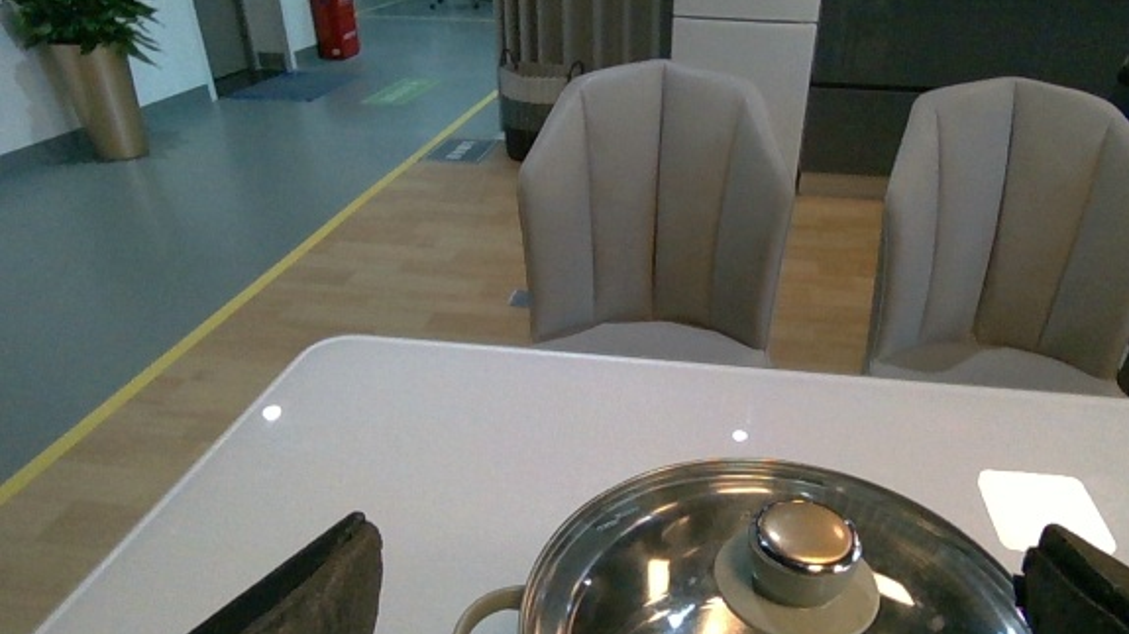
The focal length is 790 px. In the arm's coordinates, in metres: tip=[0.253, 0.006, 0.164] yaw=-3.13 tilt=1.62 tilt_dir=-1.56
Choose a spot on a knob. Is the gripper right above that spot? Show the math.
Knob: pixel (806, 542)
Going straight down, the gripper lands: below the picture
Offset right in the picture ≈ 0.069 m
Offset up in the picture ≈ 0.175 m
Picture right, in the arm's axes = (cos(yaw), sin(yaw)) = (cos(-3.13), sin(-3.13)) = (-1.000, -0.012)
Picture up, in the arm's axes = (-sin(yaw), cos(yaw)) = (0.012, -1.000)
Move = offset right × picture right + offset up × picture up = 0.069 × (-1.000, -0.012) + 0.175 × (0.012, -1.000) = (-0.067, -0.176) m
Target = tip + move = (0.253, 0.006) + (-0.067, -0.176) = (0.186, -0.170) m
Length of the move = √((-0.067)² + (-0.176)²) = 0.188 m
Lined up (within 0.02 m)? 0.188 ≥ 0.02, so no
